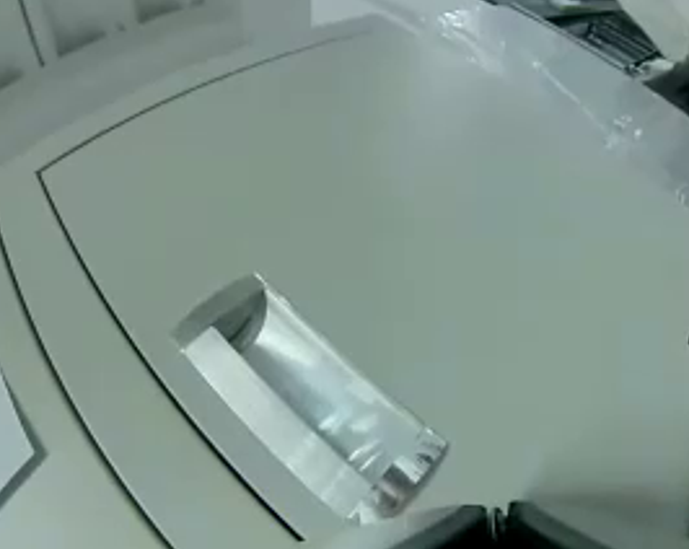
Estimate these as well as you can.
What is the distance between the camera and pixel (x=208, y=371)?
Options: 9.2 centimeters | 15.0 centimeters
15.0 centimeters
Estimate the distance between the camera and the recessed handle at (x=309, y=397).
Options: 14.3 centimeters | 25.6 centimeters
14.3 centimeters
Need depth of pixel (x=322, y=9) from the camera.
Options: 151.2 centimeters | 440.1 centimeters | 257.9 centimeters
151.2 centimeters
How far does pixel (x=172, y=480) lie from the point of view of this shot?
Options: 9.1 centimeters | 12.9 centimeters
12.9 centimeters
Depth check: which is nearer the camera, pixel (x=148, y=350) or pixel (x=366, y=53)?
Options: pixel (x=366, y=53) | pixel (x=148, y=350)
pixel (x=148, y=350)
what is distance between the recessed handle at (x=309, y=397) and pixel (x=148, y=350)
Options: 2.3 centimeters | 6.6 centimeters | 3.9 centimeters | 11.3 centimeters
6.6 centimeters
